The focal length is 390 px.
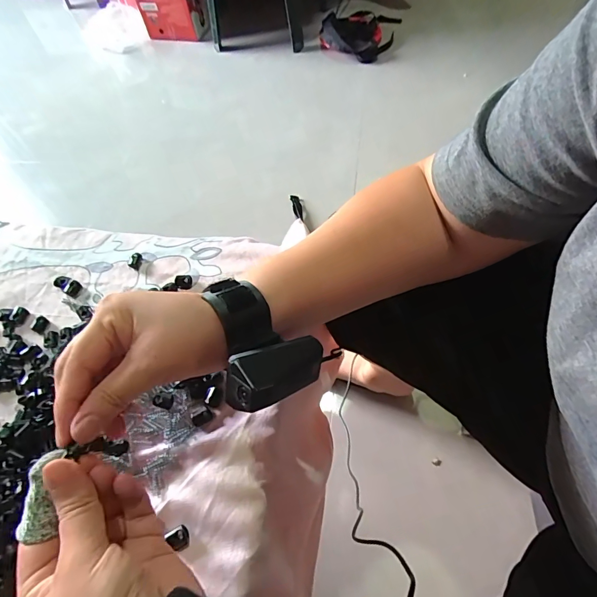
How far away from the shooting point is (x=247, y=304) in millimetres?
257

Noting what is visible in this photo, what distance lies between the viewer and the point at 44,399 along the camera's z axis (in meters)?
0.316

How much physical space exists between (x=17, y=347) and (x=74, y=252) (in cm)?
10.7

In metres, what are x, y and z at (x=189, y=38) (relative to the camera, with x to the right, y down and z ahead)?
(-0.416, -0.995, 1.511)

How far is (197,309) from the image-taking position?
25.0 centimetres

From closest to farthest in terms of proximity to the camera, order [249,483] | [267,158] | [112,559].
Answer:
[112,559]
[249,483]
[267,158]

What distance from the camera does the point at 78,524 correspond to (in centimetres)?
20.3

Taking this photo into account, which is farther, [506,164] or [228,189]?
[228,189]

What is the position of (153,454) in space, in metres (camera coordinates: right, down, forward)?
(-0.111, 0.119, 0.302)

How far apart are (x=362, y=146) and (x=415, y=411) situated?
1027 mm

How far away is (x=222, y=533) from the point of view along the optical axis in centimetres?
27.4

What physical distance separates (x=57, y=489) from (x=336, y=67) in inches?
57.61

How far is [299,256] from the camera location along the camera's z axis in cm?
28.4

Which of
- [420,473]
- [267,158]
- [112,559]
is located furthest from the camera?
[267,158]

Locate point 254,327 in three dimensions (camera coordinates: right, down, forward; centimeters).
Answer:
(-3.0, 2.0, 26.5)

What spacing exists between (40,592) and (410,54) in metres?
1.746

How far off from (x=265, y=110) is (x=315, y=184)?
304 mm

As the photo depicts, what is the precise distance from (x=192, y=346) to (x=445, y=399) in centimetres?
31.6

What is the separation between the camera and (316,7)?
1.660 metres

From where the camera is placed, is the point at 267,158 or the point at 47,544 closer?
the point at 47,544

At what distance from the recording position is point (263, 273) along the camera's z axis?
0.907ft

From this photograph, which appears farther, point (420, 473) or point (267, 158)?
point (267, 158)

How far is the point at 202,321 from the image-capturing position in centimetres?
24.8
